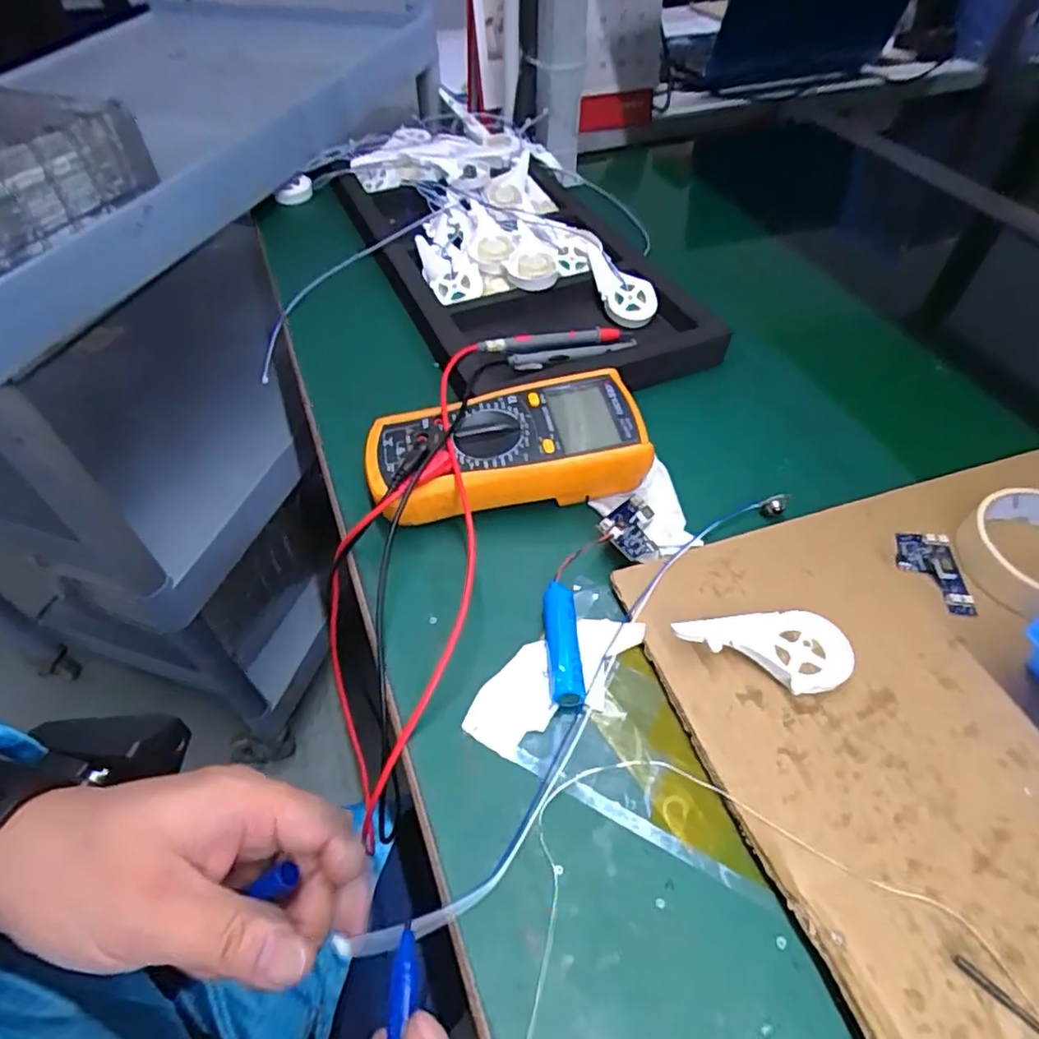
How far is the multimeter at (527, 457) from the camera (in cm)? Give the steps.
Endpoints: (365, 481), (644, 425)
Actual size: about 19.6 cm
Size in pixels = sqrt((644 - 365)^2 + (481 - 425)^2) = 285 px
Focal length: about 620 px
Depth = focal length * actual size / size in pixels = 620 * 19.6 / 285 = 42.6 cm
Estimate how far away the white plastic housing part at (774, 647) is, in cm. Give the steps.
Endpoints: (686, 621), (831, 691)
Actual size: about 8.7 cm
Size in pixels = sqrt((831 - 686)^2 + (691 - 621)^2) = 161 px
Depth = focal length * actual size / size in pixels = 620 * 8.7 / 161 = 33.5 cm
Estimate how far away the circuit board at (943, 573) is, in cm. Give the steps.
Endpoints: (897, 533), (976, 616)
Actual size: about 7.0 cm
Size in pixels = sqrt((976 - 897)^2 + (616 - 533)^2) = 115 px
Depth = focal length * actual size / size in pixels = 620 * 7.0 / 115 = 37.7 cm
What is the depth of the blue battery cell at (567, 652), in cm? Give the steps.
Endpoints: (556, 580), (569, 708)
Actual size: about 7.2 cm
Size in pixels = sqrt((569 - 556)^2 + (708 - 580)^2) = 129 px
Depth = focal length * actual size / size in pixels = 620 * 7.2 / 129 = 34.6 cm
